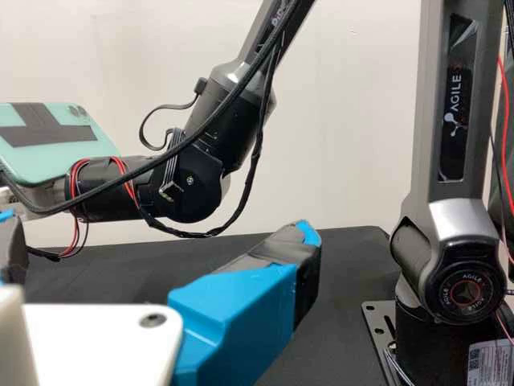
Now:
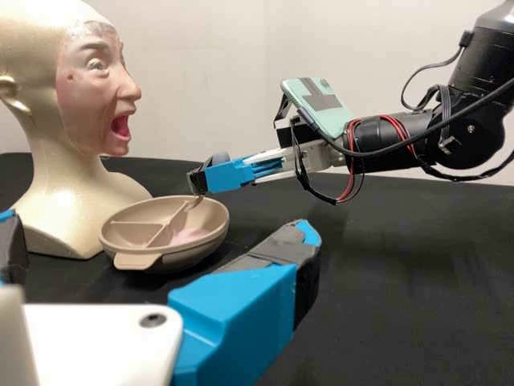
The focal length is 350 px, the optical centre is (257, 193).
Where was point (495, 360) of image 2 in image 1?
out of view
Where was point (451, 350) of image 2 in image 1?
out of view
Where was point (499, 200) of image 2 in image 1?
[341, 242]
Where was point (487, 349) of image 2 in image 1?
out of view
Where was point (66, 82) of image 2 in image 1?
out of view
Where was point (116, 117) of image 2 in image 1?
out of view
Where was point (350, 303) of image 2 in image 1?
out of view
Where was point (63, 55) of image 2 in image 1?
out of view
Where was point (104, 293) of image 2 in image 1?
out of view
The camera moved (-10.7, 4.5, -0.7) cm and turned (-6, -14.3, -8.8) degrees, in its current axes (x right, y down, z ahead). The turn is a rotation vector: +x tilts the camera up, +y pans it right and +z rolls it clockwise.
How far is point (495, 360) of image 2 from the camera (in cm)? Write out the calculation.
Match in image 1: out of view, so can't triangulate
Estimated depth ≈ 31.1 cm
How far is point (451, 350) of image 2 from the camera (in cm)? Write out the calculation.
Match in image 1: out of view, so can't triangulate
Estimated depth ≈ 32.2 cm
